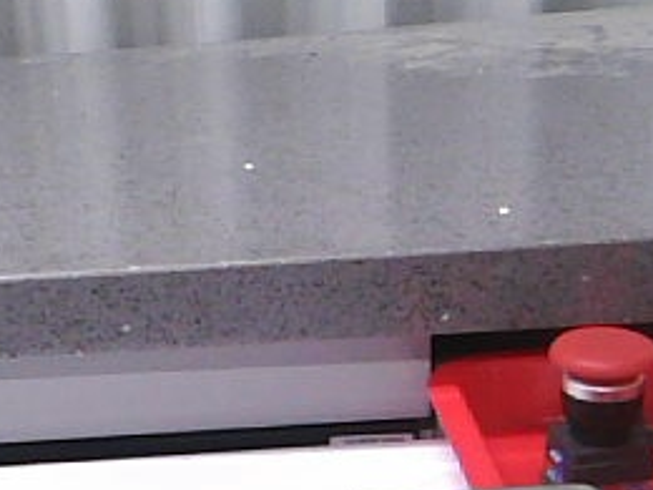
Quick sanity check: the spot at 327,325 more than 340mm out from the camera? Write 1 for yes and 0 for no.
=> 1
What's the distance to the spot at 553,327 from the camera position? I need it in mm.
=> 553mm
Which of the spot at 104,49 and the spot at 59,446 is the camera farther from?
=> the spot at 104,49
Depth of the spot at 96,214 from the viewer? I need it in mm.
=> 603mm
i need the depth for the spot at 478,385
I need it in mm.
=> 560mm
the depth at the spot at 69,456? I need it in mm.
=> 568mm
